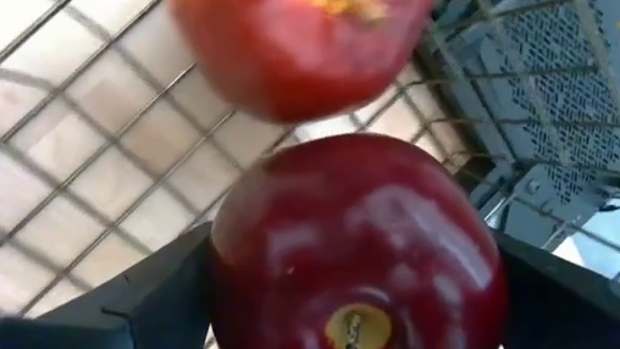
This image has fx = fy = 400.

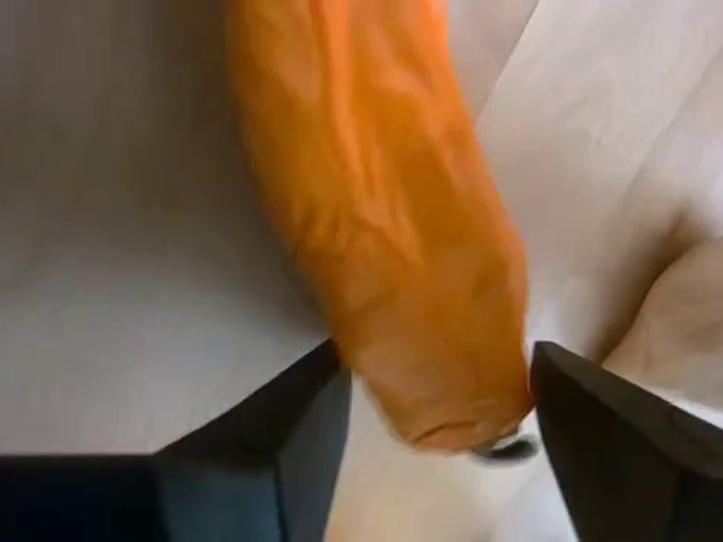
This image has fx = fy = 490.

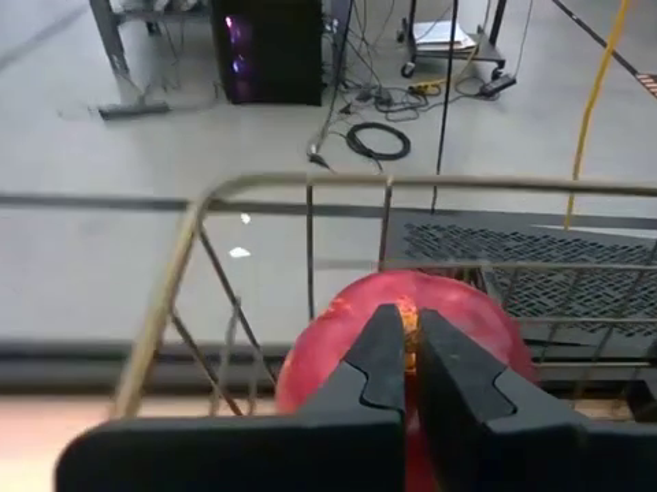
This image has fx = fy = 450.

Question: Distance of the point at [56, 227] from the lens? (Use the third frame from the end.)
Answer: ~164 millimeters

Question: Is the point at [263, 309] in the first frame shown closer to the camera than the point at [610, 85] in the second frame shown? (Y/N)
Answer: Y

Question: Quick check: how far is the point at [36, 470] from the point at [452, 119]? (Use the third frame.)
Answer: ~2265 millimeters

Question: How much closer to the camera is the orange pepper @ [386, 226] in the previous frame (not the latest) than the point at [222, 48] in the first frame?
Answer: 31 millimeters

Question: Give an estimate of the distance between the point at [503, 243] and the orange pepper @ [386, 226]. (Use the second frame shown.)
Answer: ~19 millimeters

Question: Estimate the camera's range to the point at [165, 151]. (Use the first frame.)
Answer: ~170 millimeters

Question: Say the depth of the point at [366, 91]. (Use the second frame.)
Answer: ~63 millimeters

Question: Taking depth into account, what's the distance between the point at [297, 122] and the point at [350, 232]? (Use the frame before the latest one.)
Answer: ~16 millimeters

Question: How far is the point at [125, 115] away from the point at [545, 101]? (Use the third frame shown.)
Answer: ~2179 millimeters

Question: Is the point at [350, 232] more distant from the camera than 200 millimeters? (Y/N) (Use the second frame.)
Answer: N

